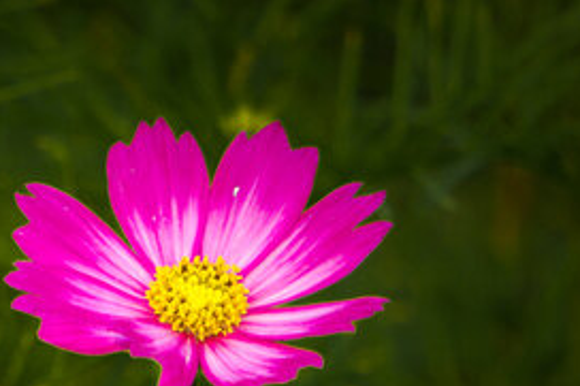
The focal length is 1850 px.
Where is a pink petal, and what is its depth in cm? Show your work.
Position in the image: (158, 193)
Opposite edges: (148, 124), (167, 263)
Apparent size = sqrt((167 - 148)^2 + (263 - 124)^2) = 140 px
True size ≈ 2.5 cm
Depth = focal length * true size / apparent size = 1850 * 2.5 / 140 = 33.0 cm
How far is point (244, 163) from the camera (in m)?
0.331
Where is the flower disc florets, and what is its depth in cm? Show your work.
Position in the image: (199, 297)
Opposite edges: (148, 291), (246, 303)
Apparent size = sqrt((246 - 148)^2 + (303 - 291)^2) = 99 px
True size ≈ 1.8 cm
Depth = focal length * true size / apparent size = 1850 * 1.8 / 99 = 33.6 cm
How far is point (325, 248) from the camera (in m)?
0.325
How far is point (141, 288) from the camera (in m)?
0.340
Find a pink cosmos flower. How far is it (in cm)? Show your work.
Position in the image: (199, 261)
Opposite edges: (7, 278), (378, 244)
Apparent size = sqrt((378 - 7)^2 + (278 - 244)^2) = 373 px
True size ≈ 6.6 cm
Depth = focal length * true size / apparent size = 1850 * 6.6 / 373 = 32.7 cm
